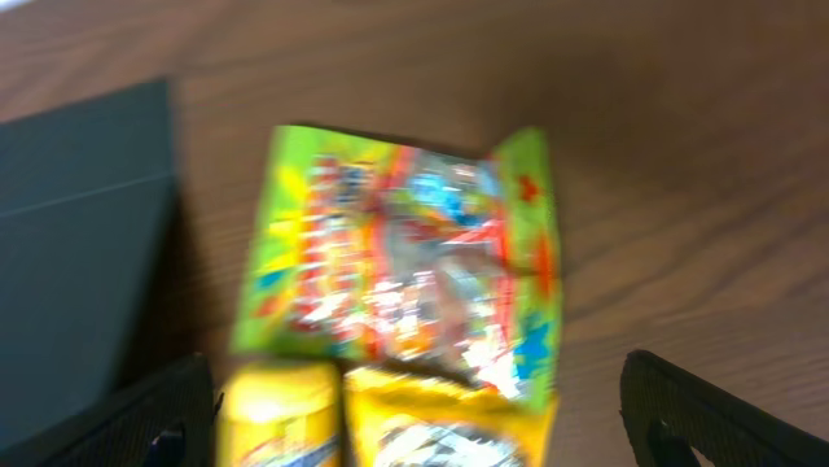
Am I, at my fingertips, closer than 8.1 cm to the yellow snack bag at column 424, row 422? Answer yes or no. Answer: No.
